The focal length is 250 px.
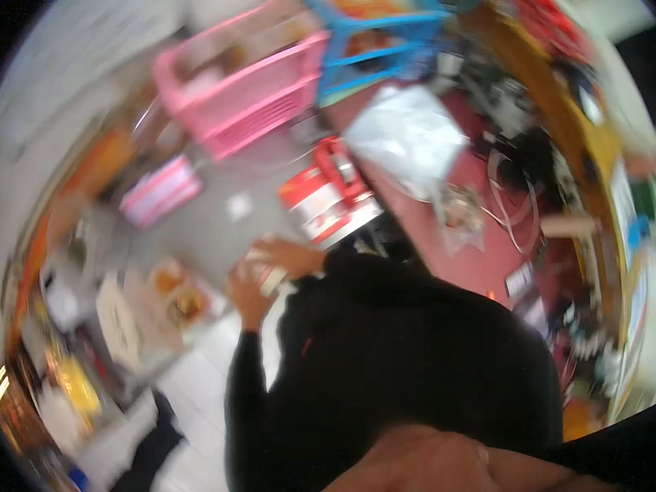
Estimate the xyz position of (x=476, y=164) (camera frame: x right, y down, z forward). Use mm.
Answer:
(484, -274, 699)

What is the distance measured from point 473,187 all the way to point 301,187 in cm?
50.0

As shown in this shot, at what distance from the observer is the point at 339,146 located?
0.620 meters

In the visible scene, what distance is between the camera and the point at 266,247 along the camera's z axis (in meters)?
0.622

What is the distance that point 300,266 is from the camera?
65.4 cm

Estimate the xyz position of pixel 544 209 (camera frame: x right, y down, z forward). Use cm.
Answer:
(88.1, -16.0, 74.6)

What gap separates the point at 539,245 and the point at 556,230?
15.5 cm

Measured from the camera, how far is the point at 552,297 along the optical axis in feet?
2.441

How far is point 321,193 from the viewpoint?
638 mm

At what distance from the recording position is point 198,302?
0.640 metres

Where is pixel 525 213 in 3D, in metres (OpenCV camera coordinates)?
(0.749, -0.131, 0.738)

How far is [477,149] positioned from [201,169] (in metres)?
0.859

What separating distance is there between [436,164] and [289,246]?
0.470 m

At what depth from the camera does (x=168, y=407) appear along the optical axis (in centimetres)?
135.2

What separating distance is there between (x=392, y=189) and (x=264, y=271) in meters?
0.413

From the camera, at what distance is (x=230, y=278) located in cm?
60.3

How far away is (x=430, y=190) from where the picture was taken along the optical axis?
0.652 metres

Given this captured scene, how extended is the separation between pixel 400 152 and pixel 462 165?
20.8 centimetres
